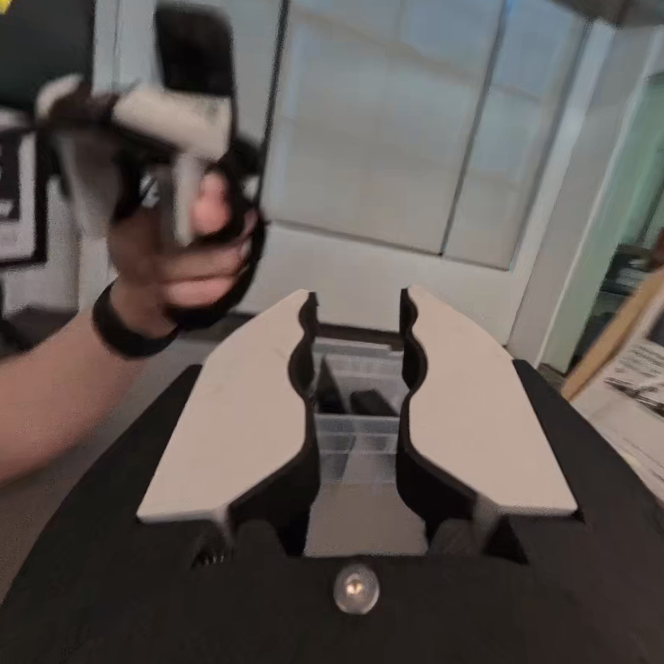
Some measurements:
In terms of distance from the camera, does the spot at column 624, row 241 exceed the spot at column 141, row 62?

yep

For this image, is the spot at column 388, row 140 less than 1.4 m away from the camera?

nope

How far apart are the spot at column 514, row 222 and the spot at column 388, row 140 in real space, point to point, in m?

Around 1.34 m, point to point.

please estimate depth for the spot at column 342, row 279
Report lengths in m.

3.09 m, roughly.

